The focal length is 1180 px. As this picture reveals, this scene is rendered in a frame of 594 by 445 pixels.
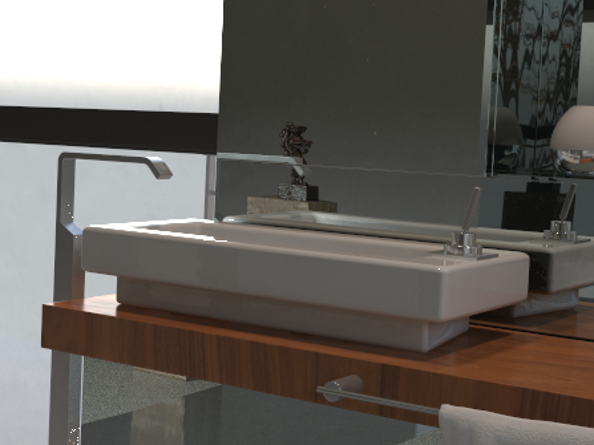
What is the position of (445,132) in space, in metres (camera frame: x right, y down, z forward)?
(0.28, -0.17, 2.23)

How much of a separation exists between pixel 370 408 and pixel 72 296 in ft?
2.69

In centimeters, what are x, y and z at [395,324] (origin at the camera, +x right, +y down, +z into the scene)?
(16, 16, 192)

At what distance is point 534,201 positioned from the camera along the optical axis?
2161mm

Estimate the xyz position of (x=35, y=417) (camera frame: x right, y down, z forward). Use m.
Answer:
(-1.84, 1.38, 8.21)

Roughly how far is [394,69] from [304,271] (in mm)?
528

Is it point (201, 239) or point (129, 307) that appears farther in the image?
point (129, 307)

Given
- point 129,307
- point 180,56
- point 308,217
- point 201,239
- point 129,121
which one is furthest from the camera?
point 180,56

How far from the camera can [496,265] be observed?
6.50ft

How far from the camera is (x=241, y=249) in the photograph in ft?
6.61

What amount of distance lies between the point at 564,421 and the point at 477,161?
0.66m

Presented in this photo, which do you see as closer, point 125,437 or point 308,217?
point 125,437

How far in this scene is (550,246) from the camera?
7.05ft

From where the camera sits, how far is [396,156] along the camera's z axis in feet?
7.49

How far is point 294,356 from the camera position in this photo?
1895mm

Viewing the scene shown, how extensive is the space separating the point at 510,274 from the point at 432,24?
1.67 feet

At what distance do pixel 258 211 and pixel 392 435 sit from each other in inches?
29.4

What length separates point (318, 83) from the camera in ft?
7.77

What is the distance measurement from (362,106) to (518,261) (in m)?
0.46

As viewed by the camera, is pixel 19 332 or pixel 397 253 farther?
pixel 19 332

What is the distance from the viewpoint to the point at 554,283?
7.05 ft

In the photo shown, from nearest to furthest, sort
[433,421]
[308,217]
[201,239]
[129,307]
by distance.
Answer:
[433,421]
[201,239]
[129,307]
[308,217]

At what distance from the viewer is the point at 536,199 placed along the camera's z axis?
216cm
